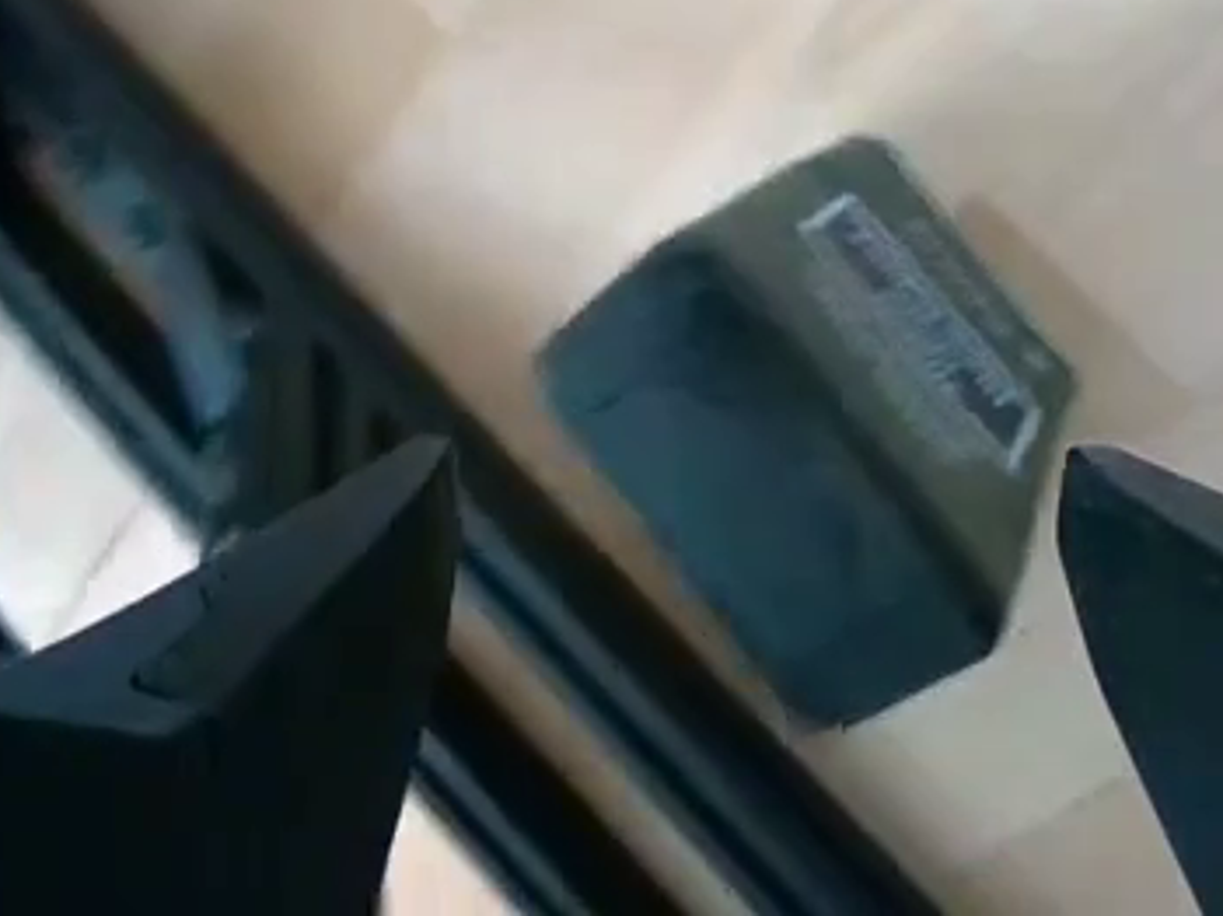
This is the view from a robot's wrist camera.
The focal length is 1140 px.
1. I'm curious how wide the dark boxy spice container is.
5.5 cm
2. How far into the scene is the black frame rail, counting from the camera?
23.7 cm
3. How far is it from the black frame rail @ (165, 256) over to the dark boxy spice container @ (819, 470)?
16.7 cm
